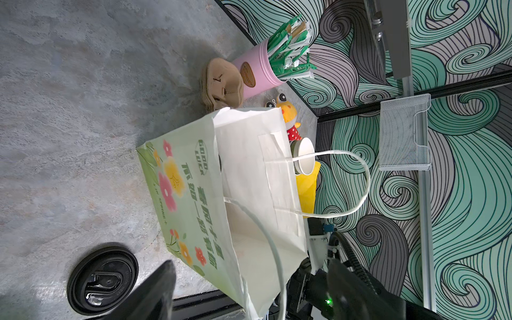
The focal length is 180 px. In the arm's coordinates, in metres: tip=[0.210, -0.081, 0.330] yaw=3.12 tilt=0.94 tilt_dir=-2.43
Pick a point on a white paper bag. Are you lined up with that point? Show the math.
White paper bag: pixel (212, 235)
Spot straight below the gripper: (118, 211)
Error right in the picture: about 0.045 m
Error up in the picture: about -0.009 m
Picture right, in the arm's axes = (cos(yaw), sin(yaw)) = (cos(3.12), sin(3.12)) = (-1.000, 0.022)
Picture up, in the arm's axes = (-sin(yaw), cos(yaw)) = (-0.022, -1.000)
Move = error right * picture right + error up * picture up = 0.045 * (-1.000, 0.022) + (-0.009) * (-0.022, -1.000) = (-0.045, 0.010) m
New position = tip + move = (0.210, -0.081) + (-0.045, 0.010) = (0.165, -0.071) m
Distance to move = sqrt((-0.045)^2 + 0.010^2) = 0.046 m
Lined up (within 0.02 m)? 0.046 >= 0.02, so no
